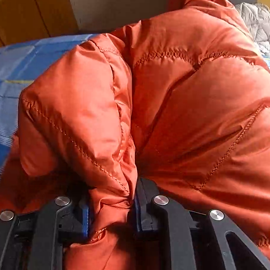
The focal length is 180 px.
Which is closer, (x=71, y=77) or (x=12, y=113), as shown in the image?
(x=71, y=77)

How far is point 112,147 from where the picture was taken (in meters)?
0.083

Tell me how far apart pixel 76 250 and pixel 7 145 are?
25.8cm

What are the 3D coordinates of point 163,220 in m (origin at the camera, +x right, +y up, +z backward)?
(0.013, -0.036, -0.072)

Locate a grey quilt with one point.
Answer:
(263, 28)

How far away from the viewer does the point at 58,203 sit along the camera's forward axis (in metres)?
0.073

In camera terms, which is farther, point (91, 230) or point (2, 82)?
point (2, 82)

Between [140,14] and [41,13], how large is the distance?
723 mm

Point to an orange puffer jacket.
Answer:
[201, 114]

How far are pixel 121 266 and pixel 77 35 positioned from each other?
494mm

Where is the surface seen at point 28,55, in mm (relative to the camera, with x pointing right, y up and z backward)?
(-282, 213, -399)

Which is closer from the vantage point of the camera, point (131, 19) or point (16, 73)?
point (16, 73)

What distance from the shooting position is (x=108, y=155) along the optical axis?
0.080 metres

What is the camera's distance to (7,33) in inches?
28.80

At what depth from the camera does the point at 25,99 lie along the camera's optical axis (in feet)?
0.257

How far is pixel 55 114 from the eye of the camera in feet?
0.251

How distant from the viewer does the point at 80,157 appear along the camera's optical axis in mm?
78

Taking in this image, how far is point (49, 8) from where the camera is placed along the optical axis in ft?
3.167

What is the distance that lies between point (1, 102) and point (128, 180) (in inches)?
14.14
